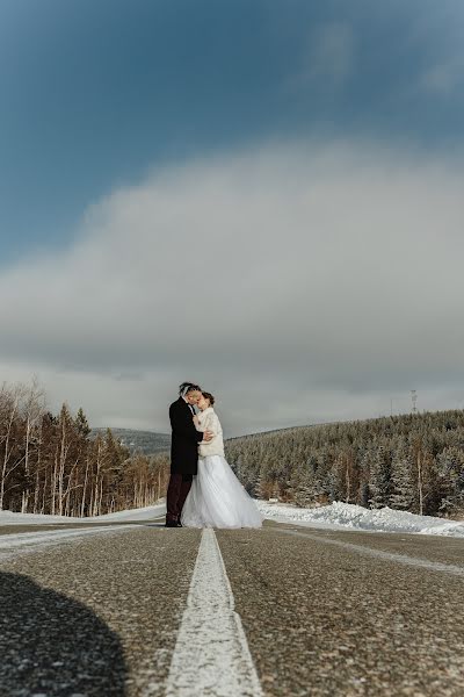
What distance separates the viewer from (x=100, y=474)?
233ft

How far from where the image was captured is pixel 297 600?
230cm

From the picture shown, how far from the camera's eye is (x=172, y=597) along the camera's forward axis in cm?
223

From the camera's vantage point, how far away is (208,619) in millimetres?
1809

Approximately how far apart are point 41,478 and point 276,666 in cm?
6595

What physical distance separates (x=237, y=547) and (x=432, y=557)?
1.96 meters

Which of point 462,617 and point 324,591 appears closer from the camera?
point 462,617

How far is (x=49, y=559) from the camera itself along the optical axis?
352cm

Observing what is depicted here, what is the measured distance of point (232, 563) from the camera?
141 inches

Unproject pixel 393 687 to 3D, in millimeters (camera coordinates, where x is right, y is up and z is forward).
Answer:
(411, -859, 1281)

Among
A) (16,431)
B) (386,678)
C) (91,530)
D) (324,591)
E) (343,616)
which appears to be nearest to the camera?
(386,678)

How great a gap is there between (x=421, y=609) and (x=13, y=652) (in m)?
1.70

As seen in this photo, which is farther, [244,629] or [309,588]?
[309,588]

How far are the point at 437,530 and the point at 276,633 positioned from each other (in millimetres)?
15711

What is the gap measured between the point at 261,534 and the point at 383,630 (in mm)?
5921

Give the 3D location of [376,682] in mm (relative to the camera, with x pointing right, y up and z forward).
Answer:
(373, -862, 1304)

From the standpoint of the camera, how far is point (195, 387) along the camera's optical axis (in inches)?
375

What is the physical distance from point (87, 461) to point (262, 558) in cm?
6247

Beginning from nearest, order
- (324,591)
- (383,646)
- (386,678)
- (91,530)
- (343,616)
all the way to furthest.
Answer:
1. (386,678)
2. (383,646)
3. (343,616)
4. (324,591)
5. (91,530)

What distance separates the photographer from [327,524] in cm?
2088

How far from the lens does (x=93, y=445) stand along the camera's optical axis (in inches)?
2827

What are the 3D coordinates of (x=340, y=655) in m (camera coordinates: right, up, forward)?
(0.32, -0.91, 1.50)

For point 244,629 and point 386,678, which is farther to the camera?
point 244,629
